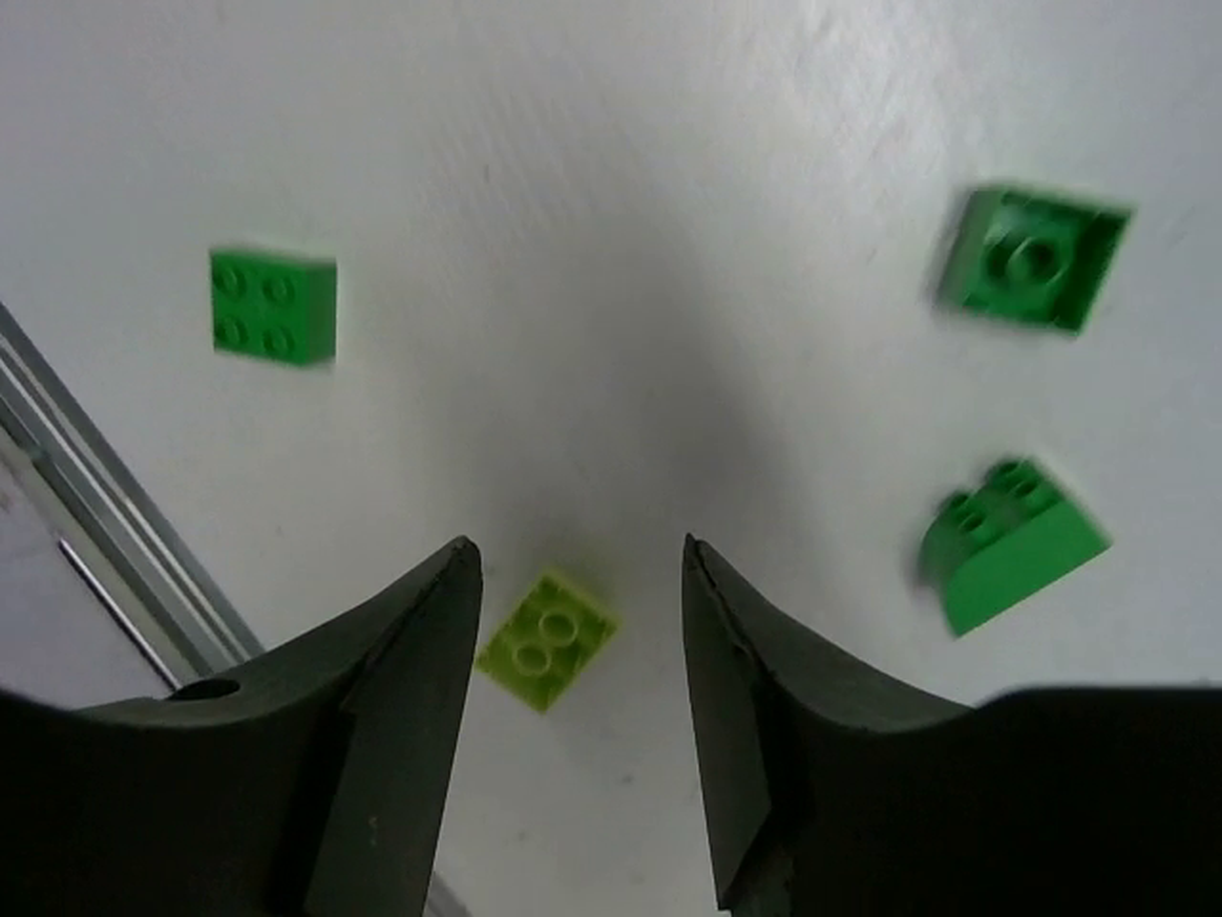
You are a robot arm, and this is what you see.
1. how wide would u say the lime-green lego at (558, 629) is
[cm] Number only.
2.9
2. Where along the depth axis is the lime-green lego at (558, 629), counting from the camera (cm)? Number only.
24.7
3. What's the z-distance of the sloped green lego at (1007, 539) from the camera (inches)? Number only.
7.8
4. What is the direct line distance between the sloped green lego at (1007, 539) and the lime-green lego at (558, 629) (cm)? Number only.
13.7
